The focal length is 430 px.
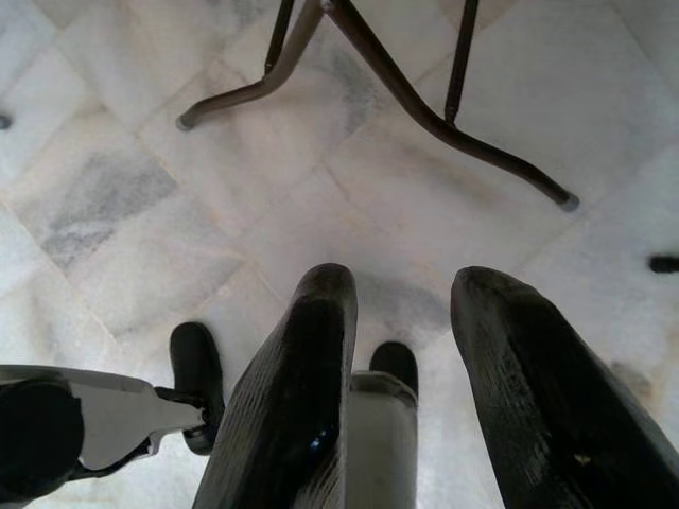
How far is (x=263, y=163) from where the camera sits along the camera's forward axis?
712 mm

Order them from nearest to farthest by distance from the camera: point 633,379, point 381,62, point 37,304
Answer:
point 381,62
point 633,379
point 37,304

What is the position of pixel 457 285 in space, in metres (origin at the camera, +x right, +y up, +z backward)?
(0.027, -0.008, -0.100)

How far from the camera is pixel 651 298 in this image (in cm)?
61.1

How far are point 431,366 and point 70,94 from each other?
80.8 centimetres

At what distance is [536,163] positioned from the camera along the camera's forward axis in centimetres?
65.2

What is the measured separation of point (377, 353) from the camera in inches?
25.15

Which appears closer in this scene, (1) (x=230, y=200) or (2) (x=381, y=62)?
(2) (x=381, y=62)

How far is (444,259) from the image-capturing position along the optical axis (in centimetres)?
65.0

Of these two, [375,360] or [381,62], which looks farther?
[375,360]

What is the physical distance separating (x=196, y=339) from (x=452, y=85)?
527 millimetres

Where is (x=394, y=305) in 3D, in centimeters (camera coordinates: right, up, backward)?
(8.0, -8.2, -65.2)

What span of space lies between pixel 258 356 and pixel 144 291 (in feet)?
2.33

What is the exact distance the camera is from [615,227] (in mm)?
628

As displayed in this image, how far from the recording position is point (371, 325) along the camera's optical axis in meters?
0.65

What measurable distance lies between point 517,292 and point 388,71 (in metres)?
0.40

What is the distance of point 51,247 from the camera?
74.9 cm

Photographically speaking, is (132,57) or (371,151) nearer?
(371,151)

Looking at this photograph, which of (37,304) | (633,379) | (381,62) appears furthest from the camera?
(37,304)

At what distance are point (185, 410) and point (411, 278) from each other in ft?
1.19

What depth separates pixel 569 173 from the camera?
0.65m

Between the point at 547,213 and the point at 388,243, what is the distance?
9.50 inches

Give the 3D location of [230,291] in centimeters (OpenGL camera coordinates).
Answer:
(-17.7, -6.3, -68.8)
